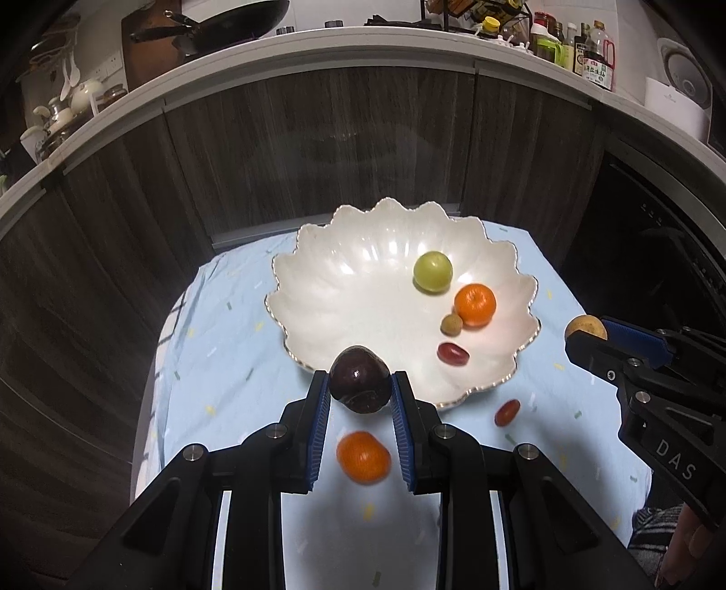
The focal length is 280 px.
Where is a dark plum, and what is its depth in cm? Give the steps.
Location: (359, 383)
Edge pixels: (334, 361), (388, 400)
Span in pixels = √((388 - 334)² + (400 - 361)²) = 67 px
Real span ≈ 2.8 cm
Depth = focal length × real span / span in pixels = 280 × 2.8 / 67 = 11.7 cm
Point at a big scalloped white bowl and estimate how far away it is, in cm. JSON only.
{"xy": [345, 254], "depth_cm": 35.8}
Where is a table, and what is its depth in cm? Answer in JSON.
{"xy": [218, 363], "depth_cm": 28.4}
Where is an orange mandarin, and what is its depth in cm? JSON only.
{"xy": [363, 455], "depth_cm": 18.8}
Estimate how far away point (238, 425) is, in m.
0.24
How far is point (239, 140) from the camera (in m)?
0.41
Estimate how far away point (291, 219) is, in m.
0.57
